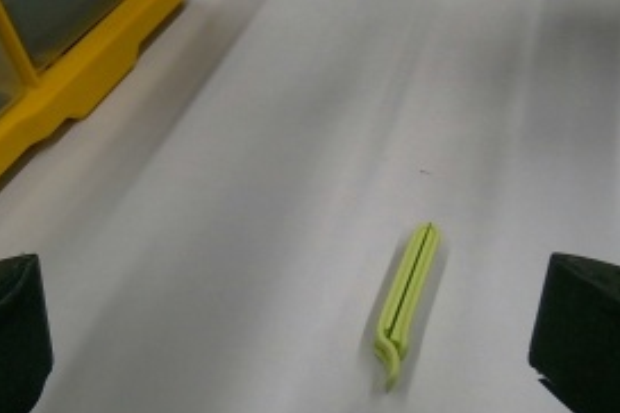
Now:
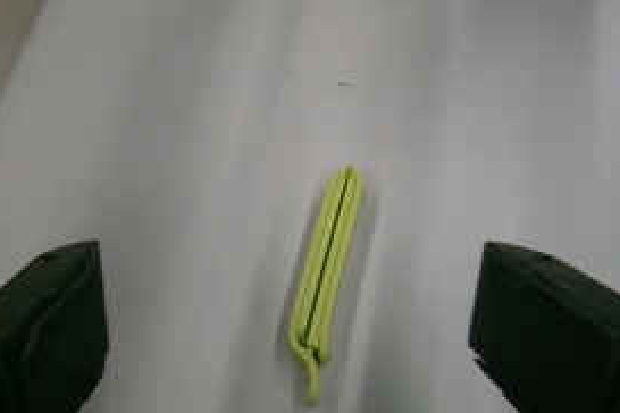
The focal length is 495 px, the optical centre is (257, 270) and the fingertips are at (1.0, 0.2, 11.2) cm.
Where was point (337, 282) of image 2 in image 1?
[416, 300]
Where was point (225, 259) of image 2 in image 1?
[326, 277]
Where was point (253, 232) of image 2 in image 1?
[349, 261]
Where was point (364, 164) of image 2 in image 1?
[440, 224]
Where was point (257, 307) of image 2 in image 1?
[348, 314]
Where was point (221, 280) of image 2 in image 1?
[321, 291]
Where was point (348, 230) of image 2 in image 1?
[426, 266]
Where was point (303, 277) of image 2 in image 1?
[389, 294]
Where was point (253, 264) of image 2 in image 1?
[347, 283]
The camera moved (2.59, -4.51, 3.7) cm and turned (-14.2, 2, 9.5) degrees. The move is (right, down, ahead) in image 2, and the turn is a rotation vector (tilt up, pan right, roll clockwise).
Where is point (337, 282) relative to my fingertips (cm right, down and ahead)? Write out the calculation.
In image 1: (416, 300)
Lens distortion: small
Corrected for the turn = (416, 300) rotated by (14.2, -2, -9.5) degrees = (393, 151)
Parallax in y = 151 - 282 = -131 px
Pixels from centre = 151 - 270 = -119 px
Depth = (focal length × move down - pixels from centre × move ahead) / parallax = (495 × (-4.51) - (-119) × 3.7) / (-131) = (-2232.45 - (-440.3)) / (-131) = -1792.15 / (-131) = 13.7 cm
Right of the camera = (x - centre x) × depth / focal length = (337 - 257) × 13.7 / 495 = 2.2 cm
Down from the camera = (y - centre y) × depth / focal length = (282 - 270) × 13.7 / 495 = 0.3 cm
Offset = (right, down, depth) - fingertips = (2.2, 0.3, 13.7) - (1.0, 0.2, 11.2) = (1.2, 0.1, 2.5) cm
Between the fingers? no
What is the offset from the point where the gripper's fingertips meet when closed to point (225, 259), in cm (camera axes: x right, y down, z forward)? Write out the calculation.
In image 1: (326, 277)
Lens distortion: small
Corrected for the turn = (326, 277) rotated by (14.2, -2, -9.5) degrees = (300, 142)
Parallax in y = 142 - 259 = -117 px
Pixels from centre = 142 - 270 = -128 px
Depth = (focal length × move down - pixels from centre × move ahead) / parallax = (495 × (-4.51) - (-128) × 3.7) / (-117) = (-2232.45 - (-473.6)) / (-117) = -1758.85 / (-117) = 15.0 cm
Right of the camera = (x - centre x) × depth / focal length = (225 - 257) × 15.0 / 495 = -1.0 cm
Down from the camera = (y - centre y) × depth / focal length = (259 - 270) × 15.0 / 495 = -0.3 cm
Offset = (right, down, depth) - fingertips = (-1.0, -0.3, 15.0) - (1.0, 0.2, 11.2) = (-2.0, -0.5, 3.8) cm
Between the fingers? no
